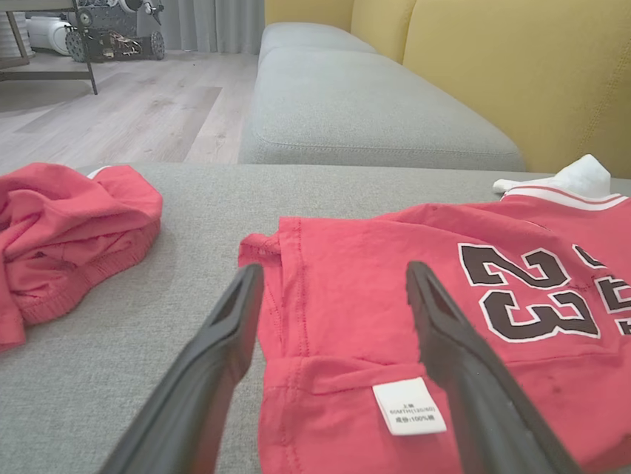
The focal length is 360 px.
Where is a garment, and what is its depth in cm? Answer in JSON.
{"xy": [44, 229], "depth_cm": 21.3}
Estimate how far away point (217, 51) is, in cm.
338.0
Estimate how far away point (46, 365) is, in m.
0.201
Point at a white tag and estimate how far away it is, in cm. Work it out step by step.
Position in the image: (406, 403)
Edge pixels: (397, 382), (420, 434)
Size in the image = sqrt((420 - 397)^2 + (434 - 382)^2) = 57 px
Real size ≈ 2.7 cm
Depth = focal length * real size / size in the image = 360 * 2.7 / 57 = 17.1 cm
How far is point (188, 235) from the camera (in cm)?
30.7
